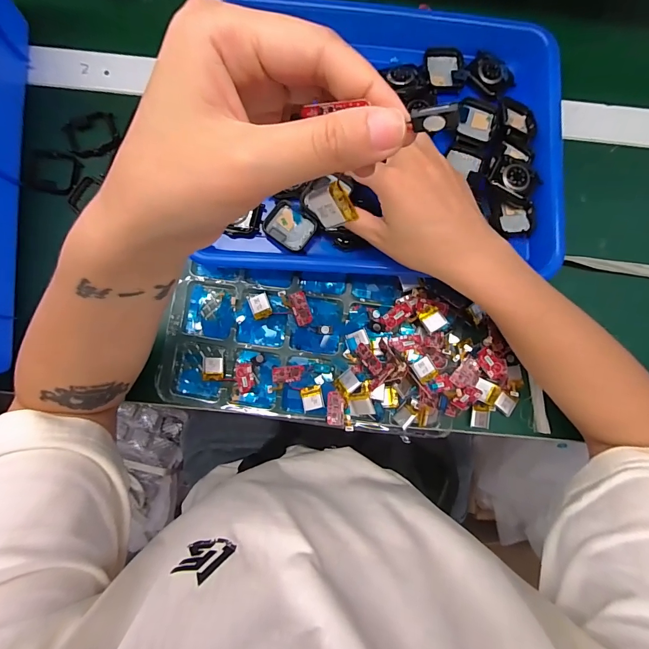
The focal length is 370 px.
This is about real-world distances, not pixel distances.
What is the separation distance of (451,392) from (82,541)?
0.935 feet

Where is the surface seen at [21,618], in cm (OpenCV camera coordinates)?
(-14.5, 14.1, 17.8)

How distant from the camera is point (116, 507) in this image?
0.254 metres

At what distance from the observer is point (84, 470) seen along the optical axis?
23.4cm

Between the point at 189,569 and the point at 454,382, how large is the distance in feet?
0.787

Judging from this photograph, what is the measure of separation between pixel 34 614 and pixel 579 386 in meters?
0.358

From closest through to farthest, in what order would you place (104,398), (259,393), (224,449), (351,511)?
(104,398) → (351,511) → (259,393) → (224,449)

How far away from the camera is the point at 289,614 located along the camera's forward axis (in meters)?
0.207

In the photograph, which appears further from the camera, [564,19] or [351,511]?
[564,19]

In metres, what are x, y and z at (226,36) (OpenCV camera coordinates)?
(-0.030, -0.089, 0.115)

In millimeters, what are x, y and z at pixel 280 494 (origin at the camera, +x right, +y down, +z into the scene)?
(-36, 141, 306)

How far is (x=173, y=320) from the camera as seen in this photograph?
335 millimetres

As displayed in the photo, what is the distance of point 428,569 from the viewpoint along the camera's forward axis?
9.58 inches

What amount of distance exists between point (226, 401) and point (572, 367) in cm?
27.9

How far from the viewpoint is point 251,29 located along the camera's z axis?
0.377 ft

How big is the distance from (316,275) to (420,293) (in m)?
0.096

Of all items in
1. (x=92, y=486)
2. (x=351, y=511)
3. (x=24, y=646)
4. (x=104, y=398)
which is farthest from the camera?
(x=351, y=511)

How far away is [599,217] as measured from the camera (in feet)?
1.387

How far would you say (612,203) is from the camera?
1.345 ft

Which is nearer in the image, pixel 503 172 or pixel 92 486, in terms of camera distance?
pixel 92 486

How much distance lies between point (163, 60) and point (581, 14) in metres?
1.907

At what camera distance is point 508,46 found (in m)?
0.353
